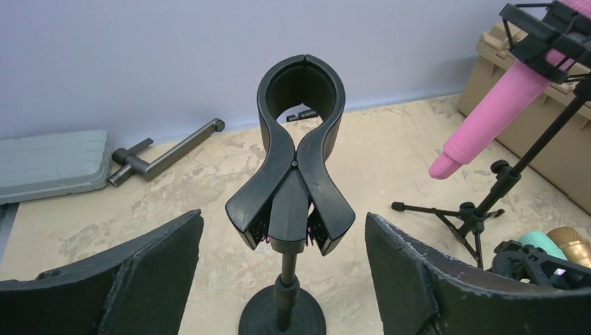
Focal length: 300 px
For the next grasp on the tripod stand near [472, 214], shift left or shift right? right
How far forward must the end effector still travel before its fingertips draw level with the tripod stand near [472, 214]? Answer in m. 0.162
